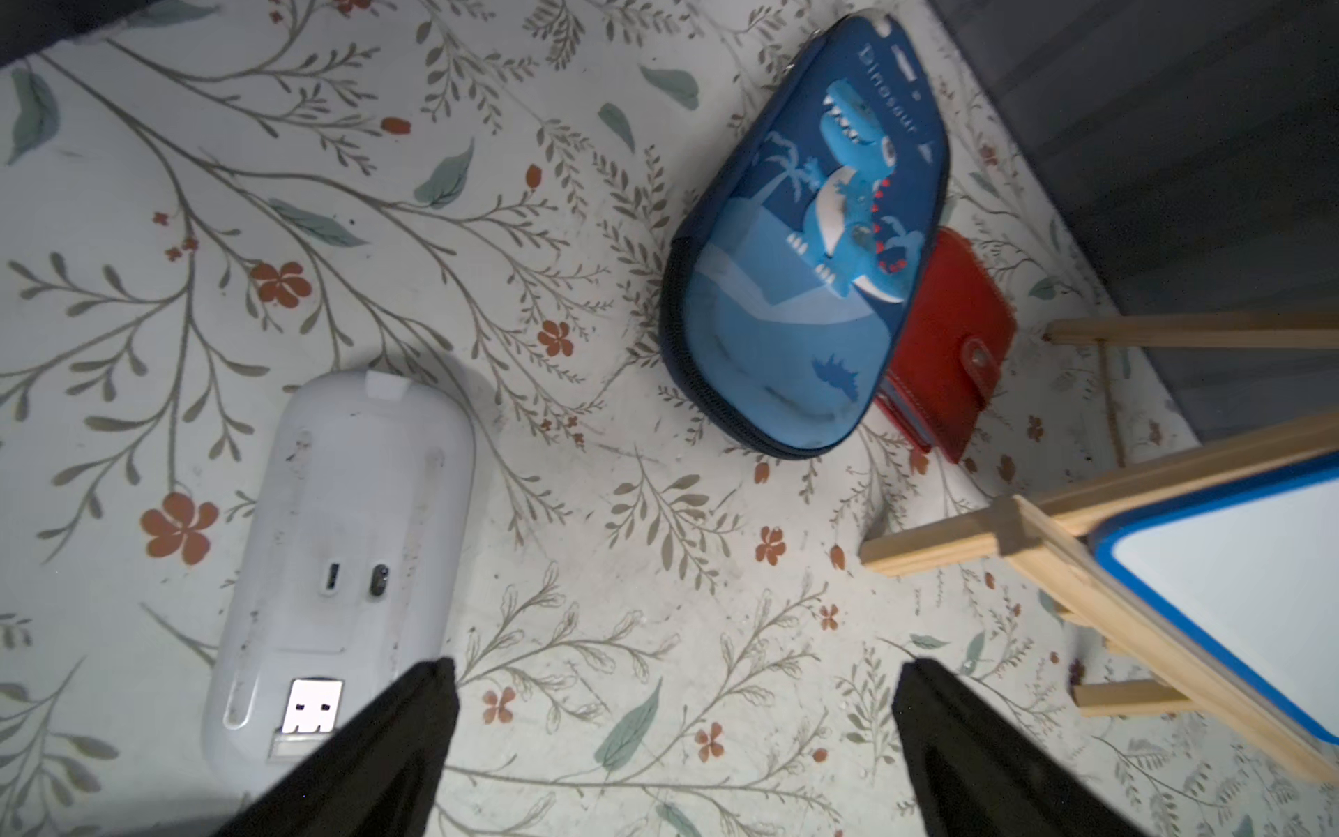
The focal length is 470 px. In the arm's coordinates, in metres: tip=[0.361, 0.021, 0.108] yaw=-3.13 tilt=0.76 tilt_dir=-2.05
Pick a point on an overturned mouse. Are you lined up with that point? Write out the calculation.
Overturned mouse: at (339, 566)
Where the gripper would land if it went straight down: (571, 602)
Offset right in the image ≈ -0.071 m
Offset up in the image ≈ 0.018 m
Image right, in the arm's axes = (cos(yaw), sin(yaw)) = (cos(-3.13), sin(-3.13)) = (-1.000, -0.012)
Image up, in the arm's axes = (-sin(yaw), cos(yaw)) = (0.012, -1.000)
Move = offset right × image right + offset up × image up = -0.071 × (-1.000, -0.012) + 0.018 × (0.012, -1.000) = (0.071, -0.017) m
New position = tip + move = (0.361, 0.021) + (0.071, -0.017) = (0.432, 0.004) m
Length of the move = √(0.071² + (-0.017)²) = 0.073 m
Lined up (within 0.02 m)? 0.073 ≥ 0.02, so no
